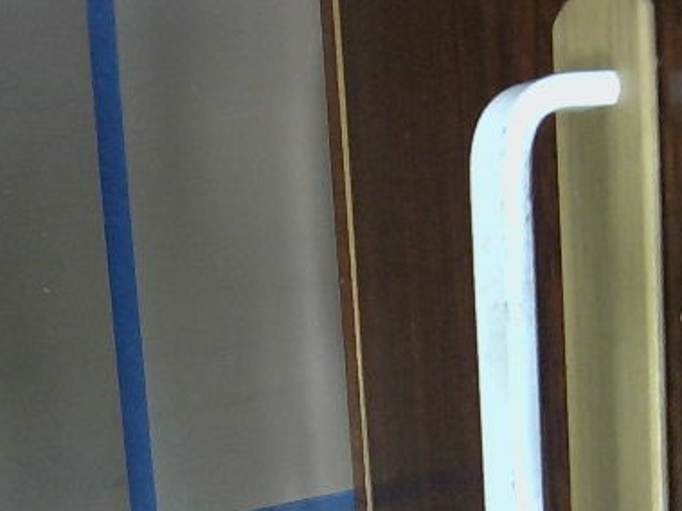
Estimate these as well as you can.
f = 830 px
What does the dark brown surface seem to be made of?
It seems to be made of wood.
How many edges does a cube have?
Twelve edges
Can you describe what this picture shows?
It shows a close view of a dark brown wooden surface with a bright white handle and a brass-coloured plate, next to a grey area with blue stripes.
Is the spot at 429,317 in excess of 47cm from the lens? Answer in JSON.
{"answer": false}
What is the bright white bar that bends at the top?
A handle
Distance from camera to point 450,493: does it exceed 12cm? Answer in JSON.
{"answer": true}
